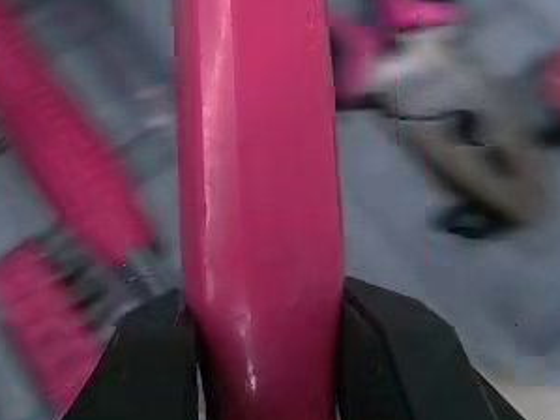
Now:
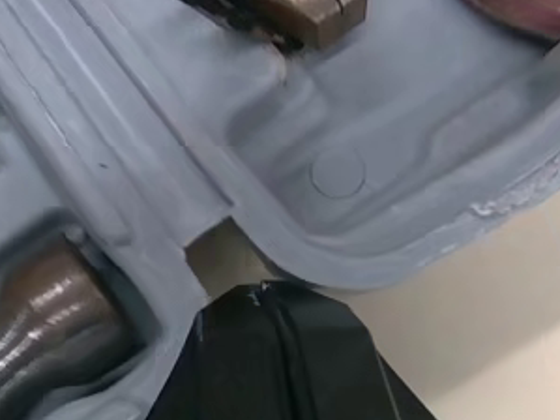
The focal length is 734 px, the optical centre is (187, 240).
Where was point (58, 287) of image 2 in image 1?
hidden
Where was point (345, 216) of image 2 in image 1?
[546, 333]
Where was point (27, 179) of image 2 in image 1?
hidden
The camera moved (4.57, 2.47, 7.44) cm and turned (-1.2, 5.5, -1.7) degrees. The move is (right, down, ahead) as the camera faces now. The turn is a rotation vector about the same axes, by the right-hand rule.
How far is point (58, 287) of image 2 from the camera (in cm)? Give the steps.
Same point in image 1: hidden, so can't triangulate
Depth ~ 10.1 cm
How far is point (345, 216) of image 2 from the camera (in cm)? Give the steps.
Same point in image 1: (546, 333)
Lens distortion: small
Corrected for the turn = (546, 333) rotated by (1.2, -5.5, 1.7) degrees = (459, 323)
Parallax in x = 459 - 345 = 114 px
Pixels from centre = 459 - 187 = 272 px
Depth = (focal length * move right - pixels from centre * move ahead) / parallax = (734 * 4.57 - 272 * 7.44) / 114 = (3354.38 - 2023.68) / 114 = 1330.7 / 114 = 11.7 cm
